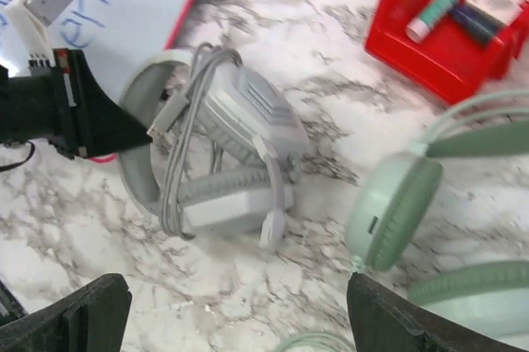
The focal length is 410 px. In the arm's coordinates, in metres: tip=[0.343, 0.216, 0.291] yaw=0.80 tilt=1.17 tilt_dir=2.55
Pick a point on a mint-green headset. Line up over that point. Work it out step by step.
Mint-green headset: at (500, 298)
Where the gripper would land: (359, 317)
Gap right in the picture ≈ 0.106 m
Gap up in the picture ≈ 0.004 m
Picture right, in the arm's axes = (cos(yaw), sin(yaw)) = (cos(0.80), sin(0.80)) = (0.697, 0.717)
Picture up, in the arm's axes = (-sin(yaw), cos(yaw)) = (-0.717, 0.697)
Move = gap right · picture right + gap up · picture up = 0.106 · (0.697, 0.717) + 0.004 · (-0.717, 0.697) = (0.071, 0.079) m
Goal = tip + move = (0.343, 0.216) + (0.071, 0.079) = (0.414, 0.295) m
Distance to move = √(0.071² + 0.079²) = 0.106 m
Lined up before the move (within 0.02 m)? 0.106 ≥ 0.02, so no
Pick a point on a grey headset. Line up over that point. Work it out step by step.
Grey headset: at (232, 201)
Where the gripper would land: (359, 317)
Gap right in the picture ≈ -0.086 m
Gap up in the picture ≈ 0.097 m
Picture right, in the arm's axes = (cos(yaw), sin(yaw)) = (cos(0.80), sin(0.80)) = (0.697, 0.717)
Picture up, in the arm's axes = (-sin(yaw), cos(yaw)) = (-0.717, 0.697)
Move = gap right · picture right + gap up · picture up = -0.086 · (0.697, 0.717) + 0.097 · (-0.717, 0.697) = (-0.129, 0.006) m
Goal = tip + move = (0.343, 0.216) + (-0.129, 0.006) = (0.214, 0.222) m
Distance to move = √((-0.129)² + 0.006²) = 0.129 m
Lined up before the move (within 0.02 m)? 0.129 ≥ 0.02, so no
